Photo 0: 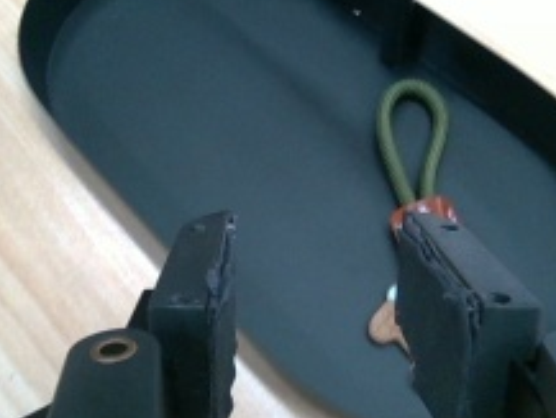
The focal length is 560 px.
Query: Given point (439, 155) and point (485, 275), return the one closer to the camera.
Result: Point (485, 275)
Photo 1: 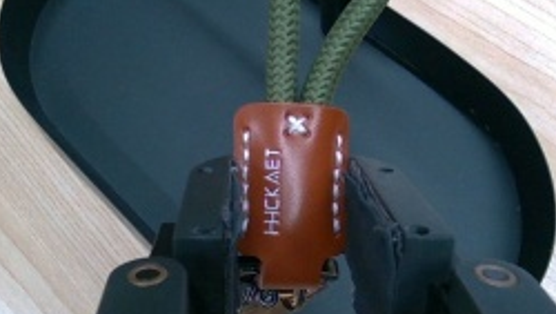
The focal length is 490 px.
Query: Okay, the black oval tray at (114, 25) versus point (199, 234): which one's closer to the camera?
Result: Point (199, 234)
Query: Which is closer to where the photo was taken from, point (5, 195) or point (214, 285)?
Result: Point (214, 285)
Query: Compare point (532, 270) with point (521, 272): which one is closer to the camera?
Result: Point (521, 272)
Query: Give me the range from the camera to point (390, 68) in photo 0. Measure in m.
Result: 0.272 m
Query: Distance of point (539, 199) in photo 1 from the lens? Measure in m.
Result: 0.210 m
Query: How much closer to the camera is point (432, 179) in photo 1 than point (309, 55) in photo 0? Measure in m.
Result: 0.047 m
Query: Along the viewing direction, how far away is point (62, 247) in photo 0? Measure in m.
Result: 0.241 m
